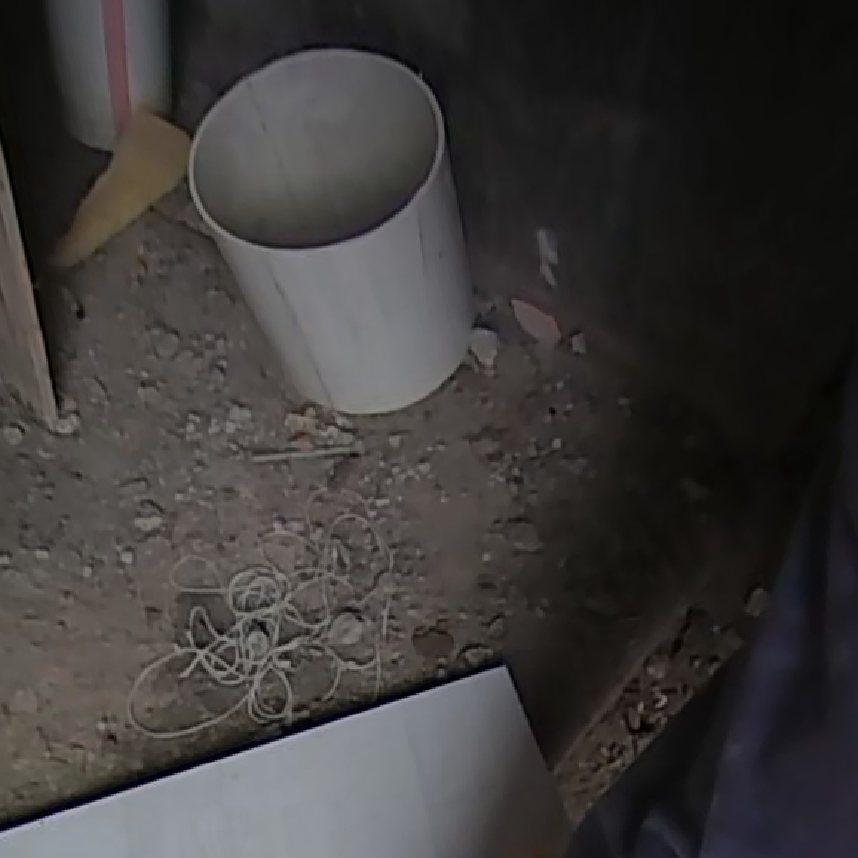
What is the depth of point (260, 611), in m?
0.557
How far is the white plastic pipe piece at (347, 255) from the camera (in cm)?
58.7
